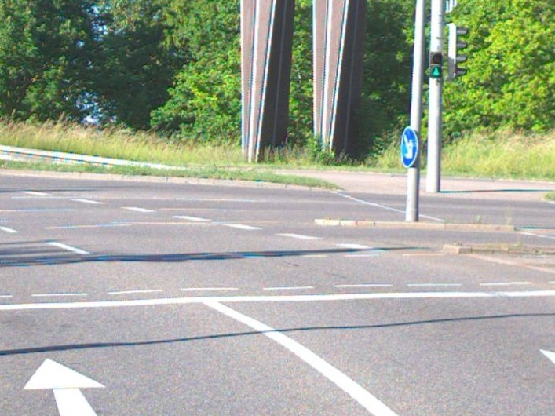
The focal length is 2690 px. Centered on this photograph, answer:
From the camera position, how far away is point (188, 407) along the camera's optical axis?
1479 cm

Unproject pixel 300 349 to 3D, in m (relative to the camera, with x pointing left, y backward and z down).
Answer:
(-0.15, -18.22, 0.95)

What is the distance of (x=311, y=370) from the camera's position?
54.8 ft

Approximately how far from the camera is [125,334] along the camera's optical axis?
19.6m

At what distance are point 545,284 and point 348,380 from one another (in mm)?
8987

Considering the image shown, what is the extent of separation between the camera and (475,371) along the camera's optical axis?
16819 mm

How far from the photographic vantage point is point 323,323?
20.5m

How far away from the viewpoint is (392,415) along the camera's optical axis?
14.3m

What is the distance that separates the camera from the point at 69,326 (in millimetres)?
20488

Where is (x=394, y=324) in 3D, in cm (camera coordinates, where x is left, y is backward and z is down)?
(-89, -2050, 88)

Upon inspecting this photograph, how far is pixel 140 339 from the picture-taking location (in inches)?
760

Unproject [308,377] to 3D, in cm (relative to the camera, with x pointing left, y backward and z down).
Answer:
(-19, -1643, 103)

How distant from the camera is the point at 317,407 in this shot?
14.7 metres

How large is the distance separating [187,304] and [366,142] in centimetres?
4606
